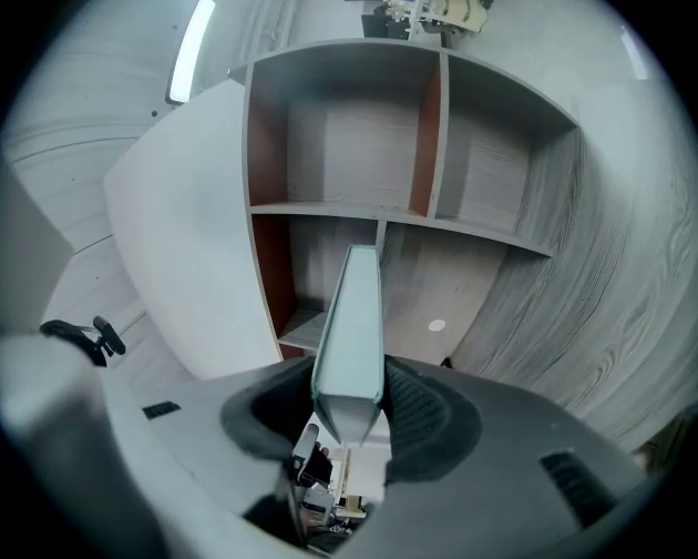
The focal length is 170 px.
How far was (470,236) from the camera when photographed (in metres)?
0.323

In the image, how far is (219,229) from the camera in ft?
1.298

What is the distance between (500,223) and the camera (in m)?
0.295

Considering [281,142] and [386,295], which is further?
[386,295]

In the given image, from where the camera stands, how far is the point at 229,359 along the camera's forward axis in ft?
2.601

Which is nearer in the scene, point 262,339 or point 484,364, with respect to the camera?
point 484,364

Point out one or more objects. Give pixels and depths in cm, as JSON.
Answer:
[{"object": "book", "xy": [352, 317], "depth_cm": 11.1}]

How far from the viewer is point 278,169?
0.924 ft

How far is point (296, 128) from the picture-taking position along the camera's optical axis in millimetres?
261

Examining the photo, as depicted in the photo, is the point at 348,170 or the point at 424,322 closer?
the point at 348,170

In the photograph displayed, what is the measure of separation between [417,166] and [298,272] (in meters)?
0.362

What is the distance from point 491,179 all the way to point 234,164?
0.582 meters

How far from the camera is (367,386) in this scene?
78mm

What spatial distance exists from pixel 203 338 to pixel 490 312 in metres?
1.285

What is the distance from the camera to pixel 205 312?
604mm

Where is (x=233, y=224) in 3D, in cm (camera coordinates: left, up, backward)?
(31.0, 14.6, -38.4)

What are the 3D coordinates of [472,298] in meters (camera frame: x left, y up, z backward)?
(-0.340, -0.054, -0.396)

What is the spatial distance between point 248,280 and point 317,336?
0.905 ft
